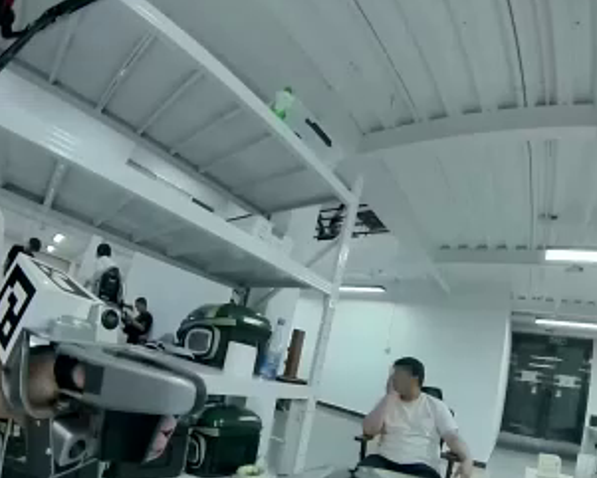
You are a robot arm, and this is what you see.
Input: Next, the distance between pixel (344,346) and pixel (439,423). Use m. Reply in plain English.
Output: Pixel (344,346) and pixel (439,423) are 3.78 meters apart.
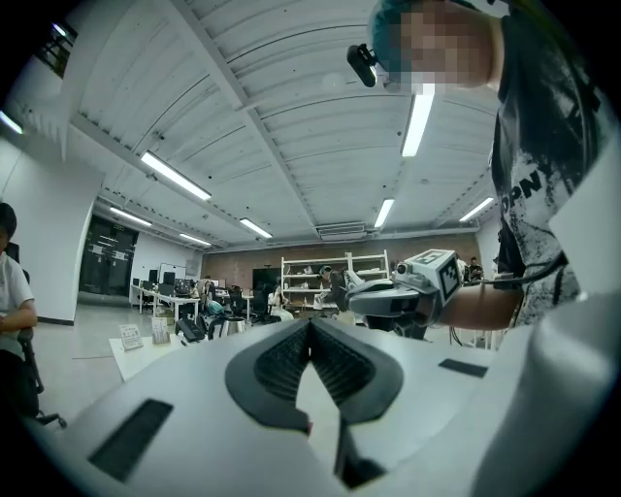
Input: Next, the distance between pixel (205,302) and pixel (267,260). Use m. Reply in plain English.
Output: Pixel (205,302) and pixel (267,260) are 2.27 meters apart.
